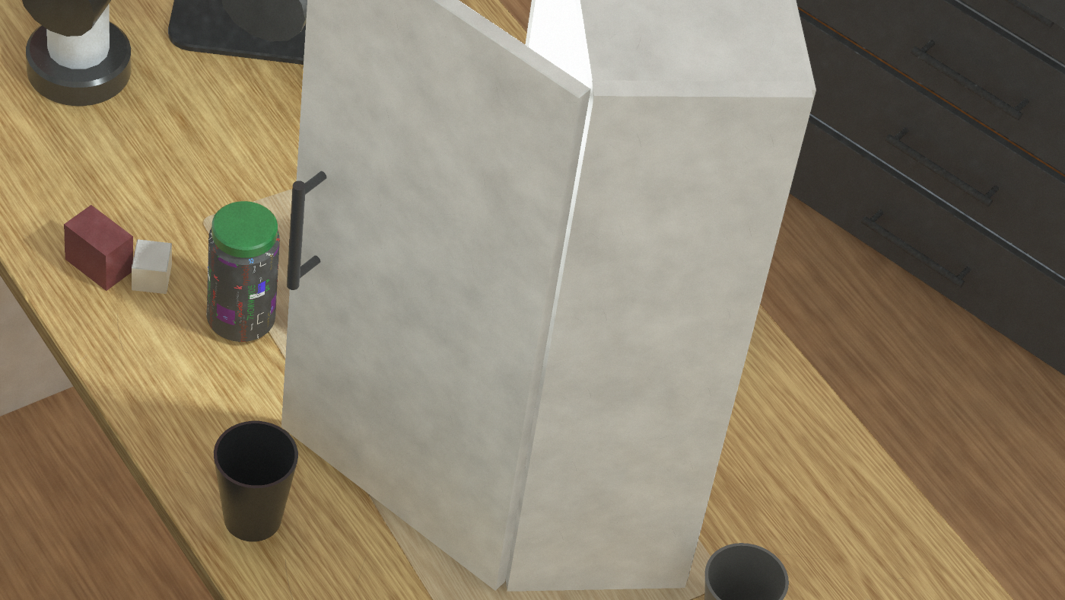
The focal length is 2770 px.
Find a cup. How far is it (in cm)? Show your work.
Pixel: (254, 477)
Endpoints: (255, 421), (255, 540)
Span in the image = 540 - 421 = 119 px
Actual span ≈ 11.1 cm
Depth = focal length · actual span / span in the image = 2770 · 11.1 / 119 = 258.4 cm
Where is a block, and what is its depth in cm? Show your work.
Pixel: (151, 266)
Endpoints: (148, 292), (154, 241)
Span in the image = √((154 - 148)² + (292 - 241)²) = 51 px
Actual span ≈ 5.0 cm
Depth = focal length · actual span / span in the image = 2770 · 5.0 / 51 = 271.6 cm
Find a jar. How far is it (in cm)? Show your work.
Pixel: (243, 271)
Endpoints: (207, 270), (276, 272)
Span in the image = √((276 - 207)² + (272 - 270)²) = 69 px
Actual span ≈ 6.5 cm
Depth = focal length · actual span / span in the image = 2770 · 6.5 / 69 = 260.9 cm
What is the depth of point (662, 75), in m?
2.047
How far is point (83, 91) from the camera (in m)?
2.826
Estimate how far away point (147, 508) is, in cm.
349.2
